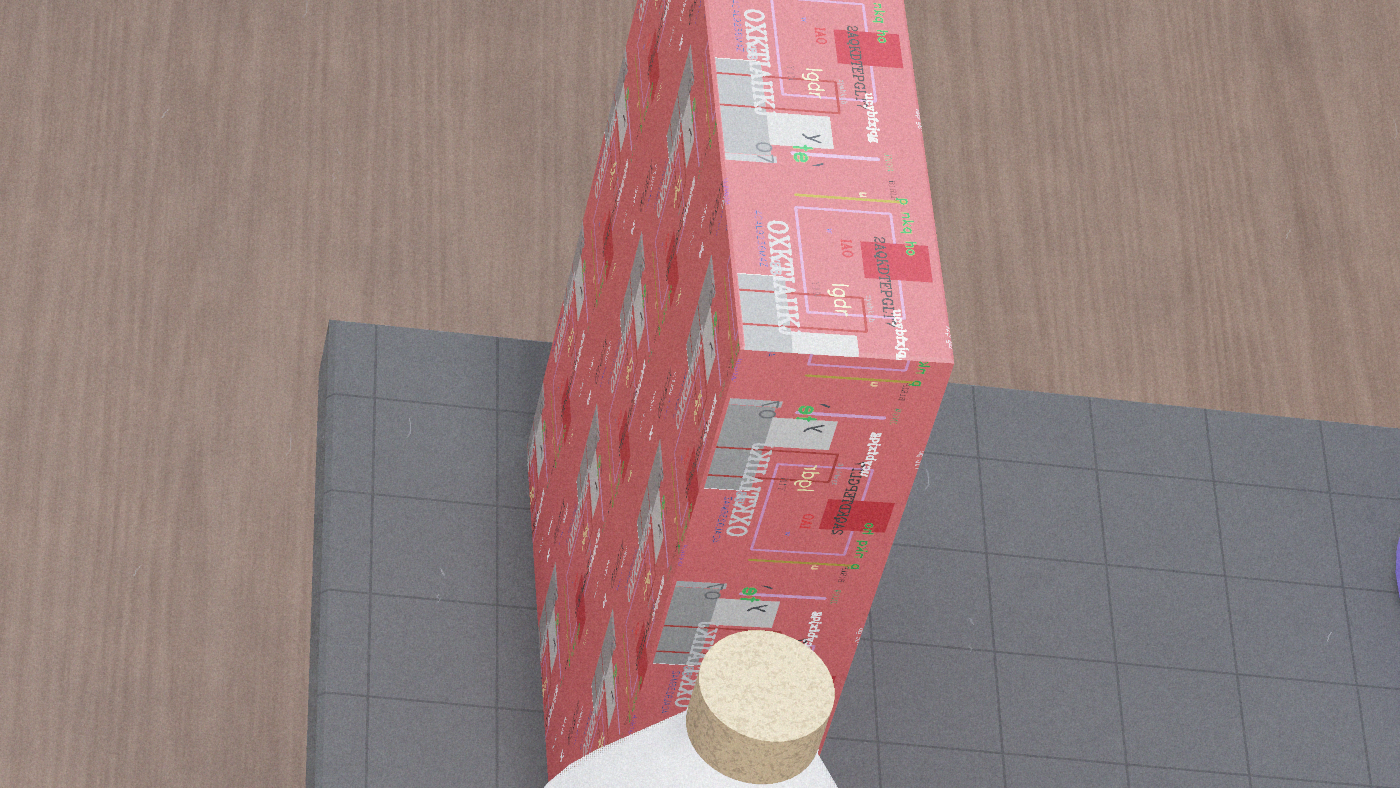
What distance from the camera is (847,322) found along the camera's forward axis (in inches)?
46.85

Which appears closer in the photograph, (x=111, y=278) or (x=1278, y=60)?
(x=111, y=278)

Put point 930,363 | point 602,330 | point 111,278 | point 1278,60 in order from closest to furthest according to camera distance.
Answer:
point 930,363
point 602,330
point 111,278
point 1278,60

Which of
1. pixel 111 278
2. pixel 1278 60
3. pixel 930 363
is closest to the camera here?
pixel 930 363

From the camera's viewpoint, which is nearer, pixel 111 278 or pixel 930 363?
pixel 930 363

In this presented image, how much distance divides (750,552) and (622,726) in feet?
0.288

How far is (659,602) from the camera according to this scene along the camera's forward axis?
1.263m

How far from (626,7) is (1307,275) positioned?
439mm

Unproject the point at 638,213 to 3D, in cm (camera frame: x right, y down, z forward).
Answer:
(-1.7, -4.9, 133.0)

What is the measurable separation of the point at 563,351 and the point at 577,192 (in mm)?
1413

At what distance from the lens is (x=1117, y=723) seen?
1474 millimetres

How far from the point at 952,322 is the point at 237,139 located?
427 mm

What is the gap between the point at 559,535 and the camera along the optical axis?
1.428m

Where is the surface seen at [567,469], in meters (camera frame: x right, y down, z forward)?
(-0.038, 0.022, 1.421)

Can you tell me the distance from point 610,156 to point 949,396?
20.7cm

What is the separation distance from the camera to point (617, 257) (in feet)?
4.459

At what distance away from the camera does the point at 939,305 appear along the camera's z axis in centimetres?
119.9

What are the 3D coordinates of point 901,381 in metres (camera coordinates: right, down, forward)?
(0.049, -0.003, 1.193)

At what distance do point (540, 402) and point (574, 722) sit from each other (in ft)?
0.436

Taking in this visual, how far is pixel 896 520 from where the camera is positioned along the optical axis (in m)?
1.235

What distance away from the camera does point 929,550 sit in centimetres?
150.4

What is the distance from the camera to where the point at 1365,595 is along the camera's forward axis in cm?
152.5

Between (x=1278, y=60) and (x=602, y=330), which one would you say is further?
(x=1278, y=60)
